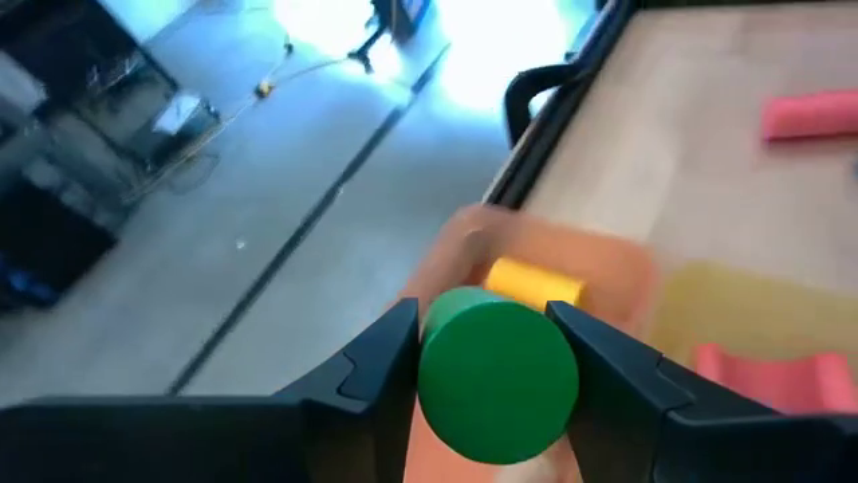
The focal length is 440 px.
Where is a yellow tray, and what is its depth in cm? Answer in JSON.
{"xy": [751, 315], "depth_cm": 25.1}
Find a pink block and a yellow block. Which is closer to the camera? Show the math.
Pink block: pixel (764, 376), depth ≈ 21.6 cm
Yellow block: pixel (534, 285), depth ≈ 27.6 cm
Compare the depths: 21.6 < 27.6
Closer: pink block
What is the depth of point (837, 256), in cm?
25.5
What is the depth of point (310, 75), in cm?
259.4
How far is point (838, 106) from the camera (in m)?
0.286
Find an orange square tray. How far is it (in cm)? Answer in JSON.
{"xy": [589, 262], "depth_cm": 25.9}
